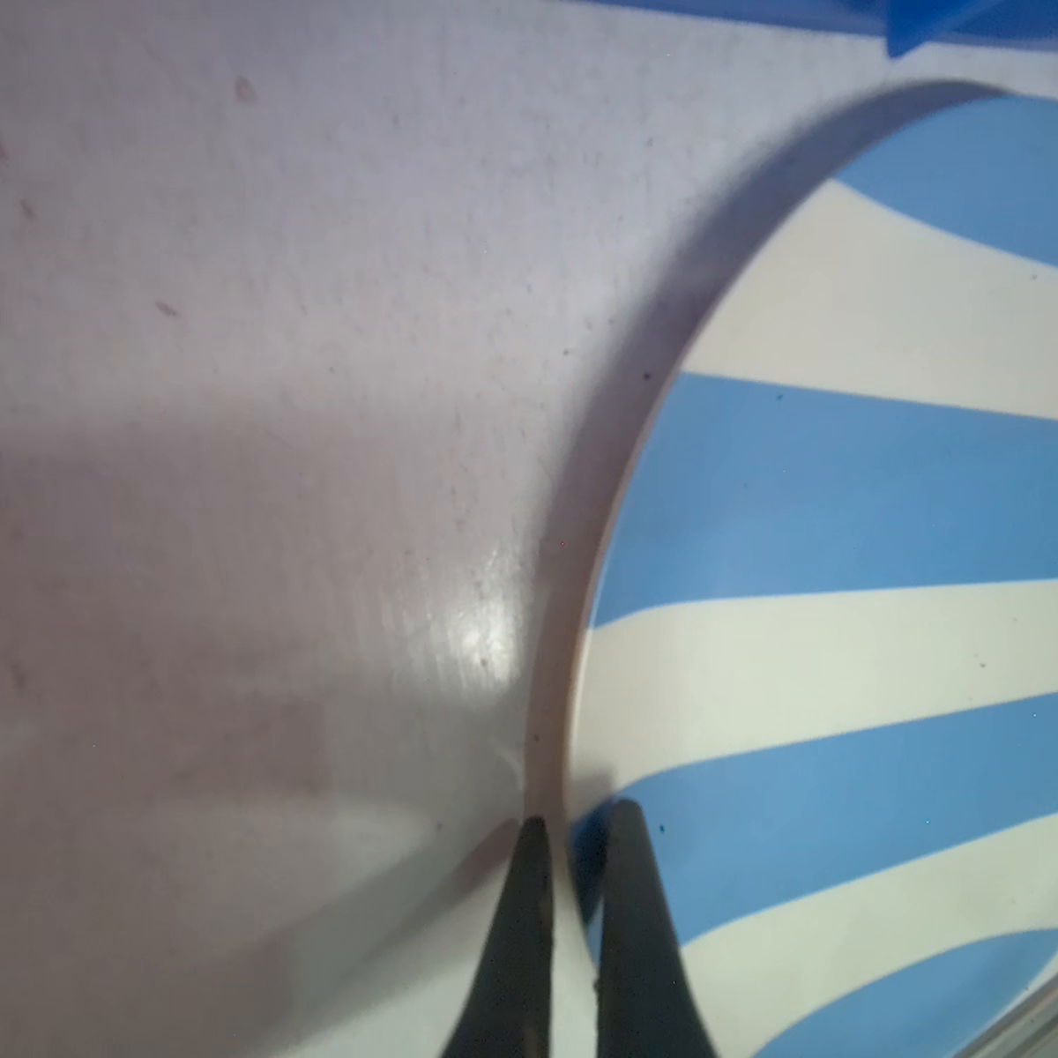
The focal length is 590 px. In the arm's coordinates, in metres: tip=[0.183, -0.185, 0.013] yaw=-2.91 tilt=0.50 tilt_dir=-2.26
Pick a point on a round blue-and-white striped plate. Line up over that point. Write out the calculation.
Round blue-and-white striped plate: pixel (908, 513)
Where the gripper would land: (520, 835)
Error right in the picture ~ 0.074 m
Error up in the picture ~ 0.048 m
Picture right, in the arm's axes = (cos(yaw), sin(yaw)) = (cos(-2.91), sin(-2.91)) = (-0.973, -0.230)
Picture up, in the arm's axes = (-sin(yaw), cos(yaw)) = (0.230, -0.973)
Move = error right * picture right + error up * picture up = 0.074 * (-0.973, -0.230) + 0.048 * (0.230, -0.973) = (-0.061, -0.064) m
Goal = tip + move = (0.183, -0.185) + (-0.061, -0.064) = (0.122, -0.249) m
Distance to move = sqrt((-0.061)**2 + (-0.064)**2) = 0.088 m
Already lined up (within 0.02 m)? 0.088 >= 0.02, so no
